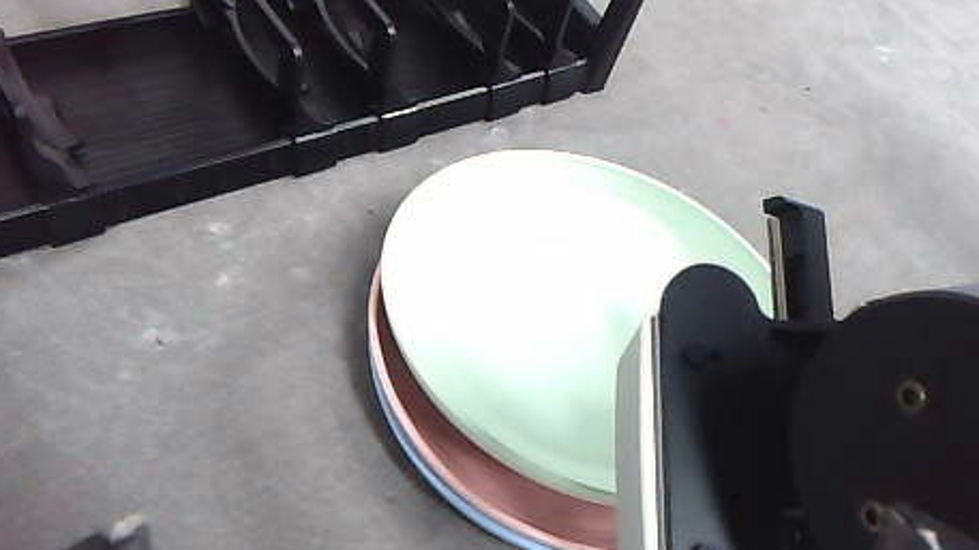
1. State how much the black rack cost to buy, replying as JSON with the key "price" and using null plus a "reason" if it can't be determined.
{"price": null, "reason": "The photo doesn't show what the rack cost."}
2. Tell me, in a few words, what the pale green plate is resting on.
a pink plate
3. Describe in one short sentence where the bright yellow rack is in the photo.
The rack is black, not yellow, and it's at the top left of the photo.
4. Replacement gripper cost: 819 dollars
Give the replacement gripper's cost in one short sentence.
The replacement gripper costs 819 dollars.
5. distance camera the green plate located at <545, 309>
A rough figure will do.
Close to 45 cm.
